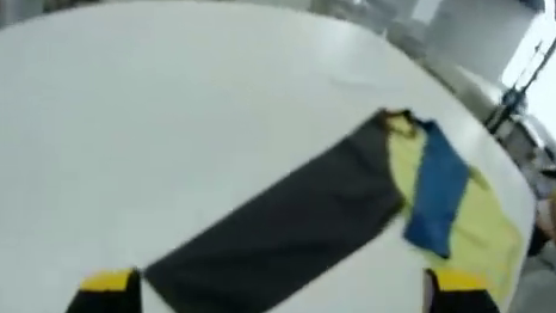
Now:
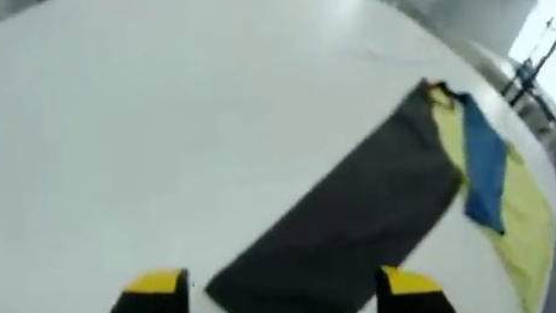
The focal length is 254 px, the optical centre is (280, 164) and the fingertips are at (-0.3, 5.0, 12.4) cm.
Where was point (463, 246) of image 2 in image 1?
[394, 267]
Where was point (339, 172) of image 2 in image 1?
[276, 192]
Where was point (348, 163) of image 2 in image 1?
[287, 182]
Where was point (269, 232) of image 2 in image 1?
[204, 238]
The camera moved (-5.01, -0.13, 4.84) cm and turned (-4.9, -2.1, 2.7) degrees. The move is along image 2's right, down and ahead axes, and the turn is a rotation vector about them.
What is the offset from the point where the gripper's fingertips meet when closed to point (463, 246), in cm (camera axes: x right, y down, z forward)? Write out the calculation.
In image 1: (394, 267)
Lens distortion: too large to triangulate
Depth: about 21.8 cm
Right of the camera: about 20.4 cm
Down from the camera: about 9.1 cm
From the fingertips = (right, down, depth) - fingertips = (20.4, 9.1, 21.8) - (-0.3, 5.0, 12.4) = (20.7, 4.1, 9.4) cm
Would closing now pinch that exact spot? no
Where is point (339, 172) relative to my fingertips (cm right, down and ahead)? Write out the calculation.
In image 1: (276, 192)
Lens distortion: small
Without the rotation = (276, 192) rotated by (4.9, 2.1, -2.7) degrees = (286, 170)
Disparity in x = 286 - 339 = -53 px
Pixels from centre = 286 - 280 = 6 px
Depth = (focal length * move right - pixels from centre * move ahead) / disparity = (254 * (-5.01) - 6 * 4.84) / (-53) = (-1272.54 - 29.04) / (-53) = -1301.58 / (-53) = 24.6 cm
Right of the camera = (x - centre x) * depth / focal length = (339 - 280) * 24.6 / 254 = 5.7 cm
Down from the camera = (y - centre y) * depth / focal length = (172 - 164) * 24.6 / 254 = 0.8 cm
From the fingertips = (right, down, depth) - fingertips = (5.7, 0.8, 24.6) - (-0.3, 5.0, 12.4) = (6.0, -4.2, 12.2) cm
Would closing now pinch that exact spot? no
